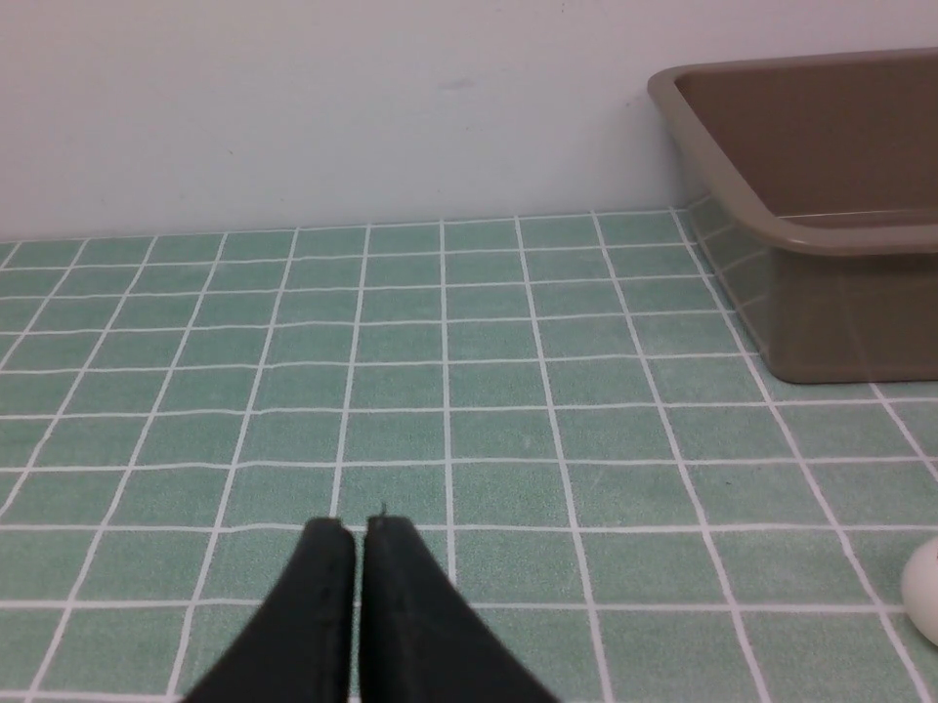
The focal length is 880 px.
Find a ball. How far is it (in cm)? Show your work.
Location: (932, 569)
Edges: (930, 540), (930, 640)
Span in pixels = 640 − 540 = 100 px
Real span ≈ 3.1 cm
Depth = focal length × real span ÷ span in pixels = 880 × 3.1 ÷ 100 = 27.3 cm
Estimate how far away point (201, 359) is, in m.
0.466
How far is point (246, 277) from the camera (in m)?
0.538
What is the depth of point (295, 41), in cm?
51.6
